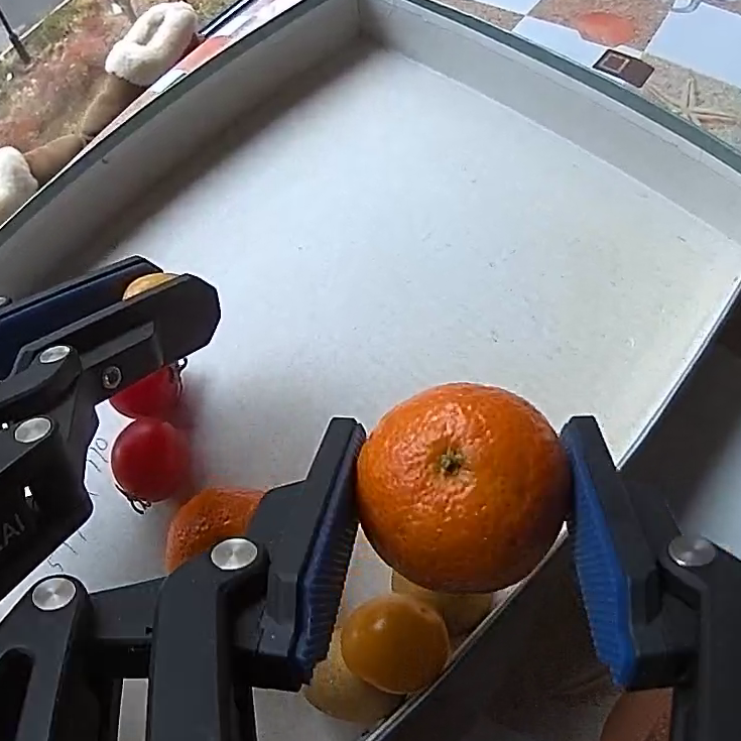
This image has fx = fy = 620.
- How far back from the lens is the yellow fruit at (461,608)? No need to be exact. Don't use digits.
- thirteen centimetres
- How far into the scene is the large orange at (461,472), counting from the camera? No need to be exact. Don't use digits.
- ten centimetres
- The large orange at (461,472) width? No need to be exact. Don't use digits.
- four centimetres
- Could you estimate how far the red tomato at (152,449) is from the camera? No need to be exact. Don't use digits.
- fifteen centimetres
